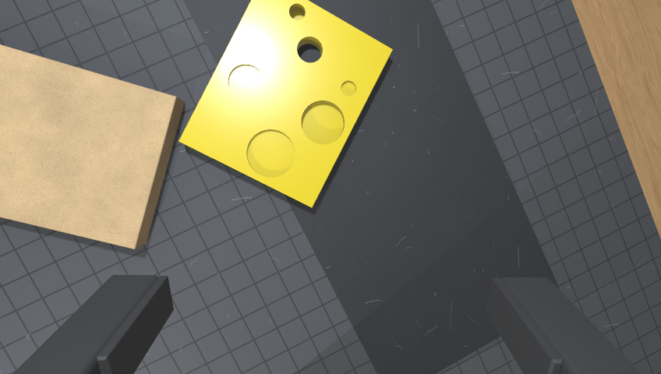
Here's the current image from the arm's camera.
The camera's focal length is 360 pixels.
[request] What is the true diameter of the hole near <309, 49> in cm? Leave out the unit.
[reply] 3
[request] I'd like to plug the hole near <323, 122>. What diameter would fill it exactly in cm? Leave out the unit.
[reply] 5
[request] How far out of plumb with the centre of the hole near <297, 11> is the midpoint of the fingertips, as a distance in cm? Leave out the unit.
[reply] 20
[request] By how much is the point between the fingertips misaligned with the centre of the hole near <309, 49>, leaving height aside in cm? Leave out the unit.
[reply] 16
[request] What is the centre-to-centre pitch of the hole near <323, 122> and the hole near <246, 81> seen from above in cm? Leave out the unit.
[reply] 9
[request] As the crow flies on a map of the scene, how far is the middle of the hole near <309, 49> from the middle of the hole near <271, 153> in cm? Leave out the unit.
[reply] 12
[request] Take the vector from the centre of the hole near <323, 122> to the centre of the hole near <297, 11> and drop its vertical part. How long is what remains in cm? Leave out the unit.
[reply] 12
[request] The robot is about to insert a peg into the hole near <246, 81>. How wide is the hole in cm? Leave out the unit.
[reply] 4
